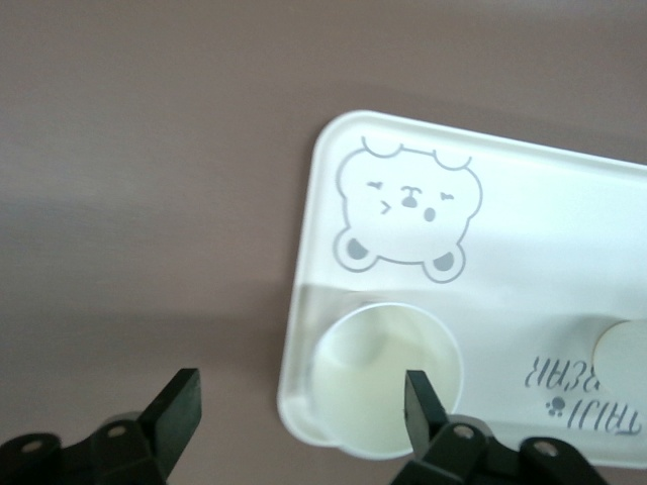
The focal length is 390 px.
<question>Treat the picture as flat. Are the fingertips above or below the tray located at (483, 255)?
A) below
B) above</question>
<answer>A</answer>
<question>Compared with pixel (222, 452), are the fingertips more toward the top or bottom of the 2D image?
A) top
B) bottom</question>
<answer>A</answer>
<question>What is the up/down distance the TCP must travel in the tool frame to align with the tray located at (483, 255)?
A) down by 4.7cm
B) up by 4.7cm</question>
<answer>B</answer>
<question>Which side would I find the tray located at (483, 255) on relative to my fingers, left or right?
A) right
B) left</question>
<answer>A</answer>
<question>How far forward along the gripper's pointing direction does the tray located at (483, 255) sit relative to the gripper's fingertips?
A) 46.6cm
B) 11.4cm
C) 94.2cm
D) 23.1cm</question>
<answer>B</answer>
